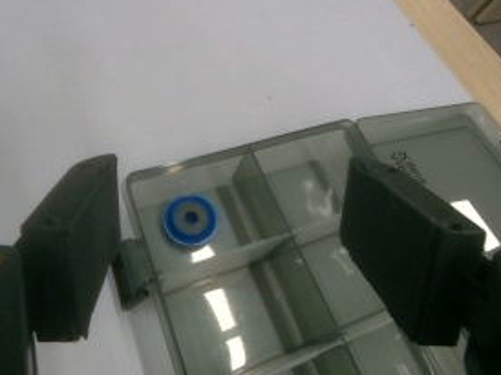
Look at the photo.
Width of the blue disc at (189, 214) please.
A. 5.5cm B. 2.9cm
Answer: B
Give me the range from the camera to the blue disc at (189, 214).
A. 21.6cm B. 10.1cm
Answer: A
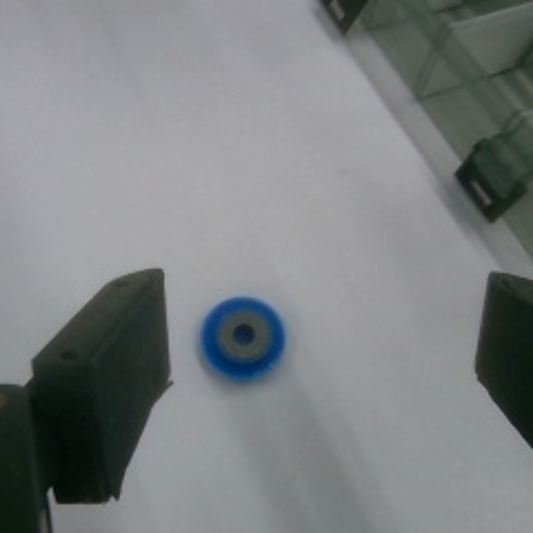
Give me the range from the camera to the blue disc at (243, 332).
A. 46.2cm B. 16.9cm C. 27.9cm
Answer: B
